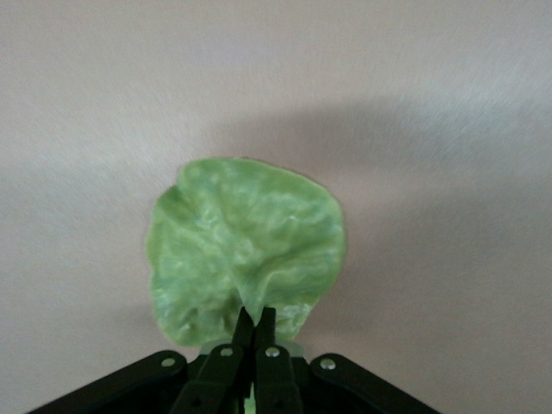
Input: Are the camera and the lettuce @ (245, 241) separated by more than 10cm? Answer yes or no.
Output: Yes
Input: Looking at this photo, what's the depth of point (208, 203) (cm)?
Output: 15.1cm
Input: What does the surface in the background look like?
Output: It is a plain, smooth, greyish surface with a slight sheen, like brushed metal.
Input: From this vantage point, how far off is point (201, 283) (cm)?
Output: 15.8cm
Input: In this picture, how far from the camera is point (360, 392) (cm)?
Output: 9.6cm
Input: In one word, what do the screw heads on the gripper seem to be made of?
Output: Metal
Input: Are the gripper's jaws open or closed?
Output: Closed, or nearly so
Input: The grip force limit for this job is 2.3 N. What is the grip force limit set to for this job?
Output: The grip force limit is set to 2.3 N.
